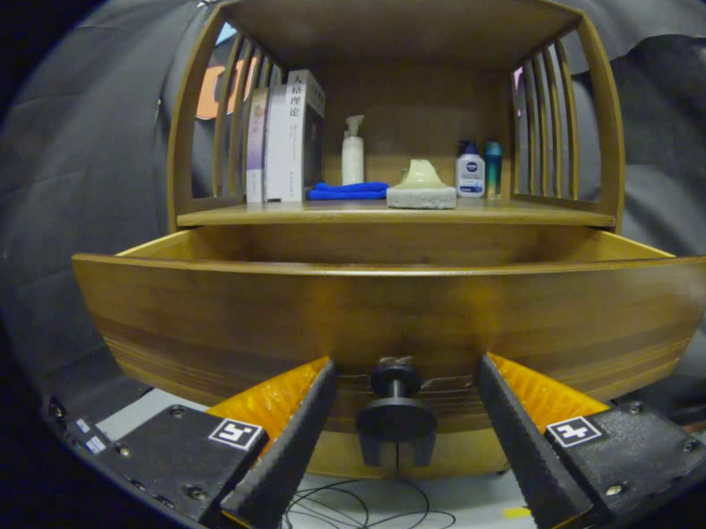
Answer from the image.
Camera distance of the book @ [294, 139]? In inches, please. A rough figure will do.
17 inches
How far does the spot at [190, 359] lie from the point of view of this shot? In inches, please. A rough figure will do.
7 inches
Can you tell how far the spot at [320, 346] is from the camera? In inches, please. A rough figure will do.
6 inches
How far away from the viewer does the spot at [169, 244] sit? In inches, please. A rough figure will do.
10 inches
